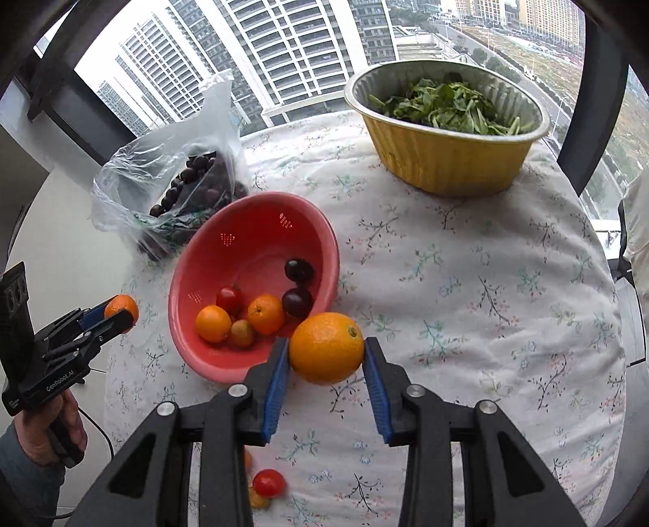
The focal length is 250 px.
the colander at pixel (243, 211) distance to camera	27 centimeters
the spot at (228, 395) distance to camera	8 centimeters
the spot at (330, 411) distance to camera	20 centimeters
the tomato at pixel (268, 483) distance to camera	17 centimeters
the spot at (168, 258) distance to camera	36 centimeters
the spot at (142, 367) distance to camera	29 centimeters
the spot at (256, 393) z-depth	8 centimeters
